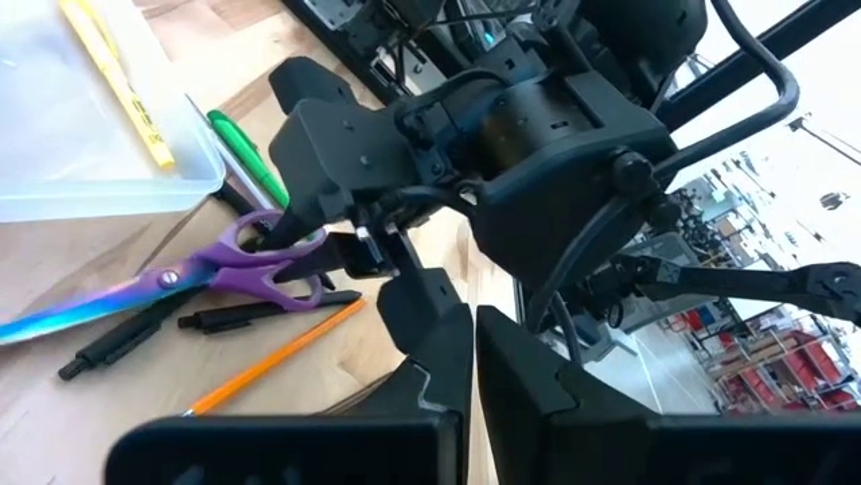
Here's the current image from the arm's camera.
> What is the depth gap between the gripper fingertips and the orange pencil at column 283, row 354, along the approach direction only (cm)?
Measured along the approach axis, the fingertips are short of the orange pencil at column 283, row 354 by 13.3 cm.
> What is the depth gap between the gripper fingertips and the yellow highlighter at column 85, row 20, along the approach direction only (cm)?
Measured along the approach axis, the fingertips are short of the yellow highlighter at column 85, row 20 by 22.8 cm.
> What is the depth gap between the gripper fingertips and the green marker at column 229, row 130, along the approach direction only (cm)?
Measured along the approach axis, the fingertips are short of the green marker at column 229, row 130 by 25.4 cm.
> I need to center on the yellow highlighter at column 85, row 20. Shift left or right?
To reach the yellow highlighter at column 85, row 20, the hand has to go left.
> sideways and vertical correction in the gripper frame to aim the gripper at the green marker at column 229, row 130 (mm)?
To line the gripper up with the green marker at column 229, row 130 in its own frame, it should move 172 mm left and 26 mm up.
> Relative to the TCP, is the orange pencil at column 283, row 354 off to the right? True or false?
false
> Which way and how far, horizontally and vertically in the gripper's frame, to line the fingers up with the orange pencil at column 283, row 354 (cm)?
Aligning the claw with the orange pencil at column 283, row 354 in the gripper frame takes 10.4 cm left and 9.9 cm down.
